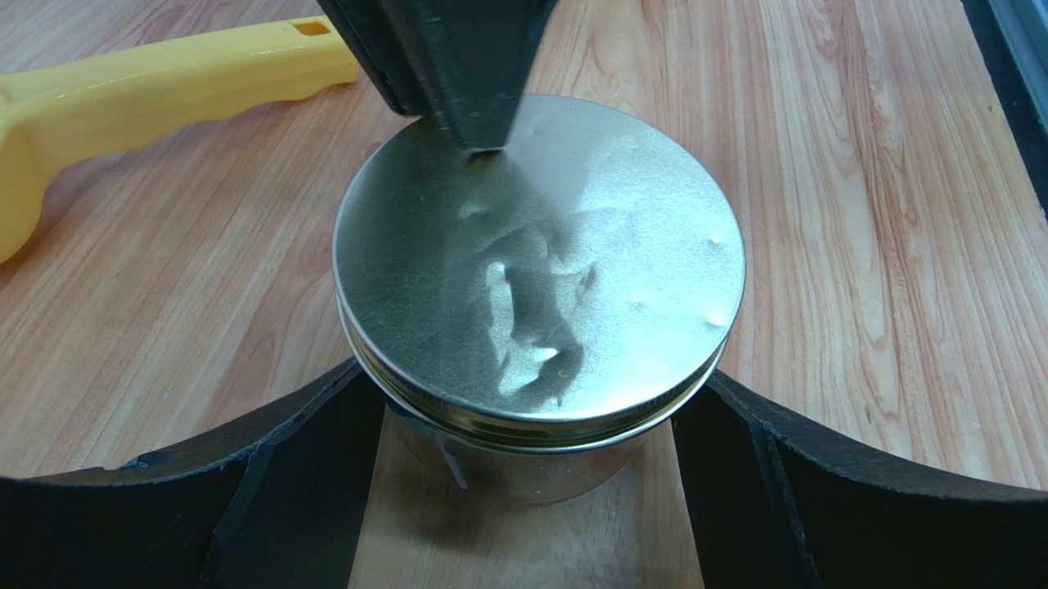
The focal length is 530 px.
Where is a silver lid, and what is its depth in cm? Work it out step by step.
Position in the image: (540, 258)
Edges: (343, 319), (739, 230)
Size in the image = √((739 - 343)² + (319 - 230)²) = 406 px
Physical size ≈ 7.8 cm
Distance = focal length · physical size / size in the image = 530 · 7.8 / 406 = 10.2 cm
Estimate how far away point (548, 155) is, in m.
0.115
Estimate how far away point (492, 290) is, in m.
0.096
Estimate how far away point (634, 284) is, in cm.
9.9
